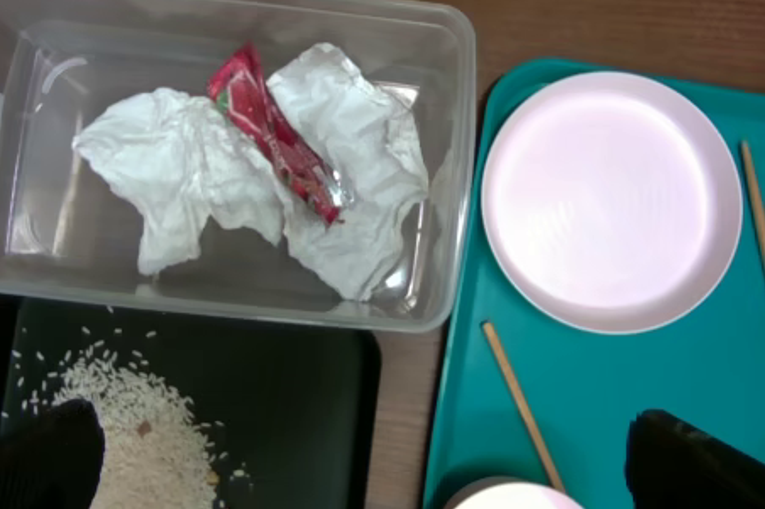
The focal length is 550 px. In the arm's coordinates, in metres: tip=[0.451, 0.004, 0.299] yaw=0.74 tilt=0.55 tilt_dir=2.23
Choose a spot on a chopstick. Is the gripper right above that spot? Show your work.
Chopstick: pixel (747, 156)
Going straight down, the gripper lands at: (346, 332)
Offset right in the image ≈ 0.302 m
Offset up in the image ≈ 0.126 m
Image right, in the arm's axes = (cos(yaw), sin(yaw)) = (cos(0.74), sin(0.74)) = (0.738, 0.674)
Image up, in the arm's axes = (-sin(yaw), cos(yaw)) = (-0.674, 0.738)
Move = offset right * image right + offset up * image up = 0.302 * (0.738, 0.674) + 0.126 * (-0.674, 0.738) = (0.138, 0.297) m
Target = tip + move = (0.451, 0.004) + (0.138, 0.297) = (0.589, 0.301) m
Distance to move = sqrt(0.138^2 + 0.297^2) = 0.327 m
Lined up (within 0.02 m)? 0.327 >= 0.02, so no
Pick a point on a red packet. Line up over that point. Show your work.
Red packet: pixel (239, 93)
Going straight down, the gripper lands at: (346, 332)
Offset right in the image ≈ -0.071 m
Offset up in the image ≈ 0.153 m
Image right, in the arm's axes = (cos(yaw), sin(yaw)) = (cos(0.74), sin(0.74)) = (0.738, 0.674)
Image up, in the arm's axes = (-sin(yaw), cos(yaw)) = (-0.674, 0.738)
Move = offset right * image right + offset up * image up = -0.071 * (0.738, 0.674) + 0.153 * (-0.674, 0.738) = (-0.156, 0.065) m
Target = tip + move = (0.451, 0.004) + (-0.156, 0.065) = (0.295, 0.069) m
Distance to move = sqrt((-0.156)^2 + 0.065^2) = 0.169 m
Lined up before the move (within 0.02 m)? 0.169 >= 0.02, so no
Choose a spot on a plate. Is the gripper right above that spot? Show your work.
Plate: pixel (611, 186)
Going straight down, the gripper lands at: (346, 332)
Offset right in the image ≈ 0.197 m
Offset up in the image ≈ 0.102 m
Image right, in the arm's axes = (cos(yaw), sin(yaw)) = (cos(0.74), sin(0.74)) = (0.738, 0.674)
Image up, in the arm's axes = (-sin(yaw), cos(yaw)) = (-0.674, 0.738)
Move = offset right * image right + offset up * image up = 0.197 * (0.738, 0.674) + 0.102 * (-0.674, 0.738) = (0.077, 0.208) m
Target = tip + move = (0.451, 0.004) + (0.077, 0.208) = (0.528, 0.212) m
Distance to move = sqrt(0.077^2 + 0.208^2) = 0.222 m
Lined up (within 0.02 m)? 0.222 >= 0.02, so no
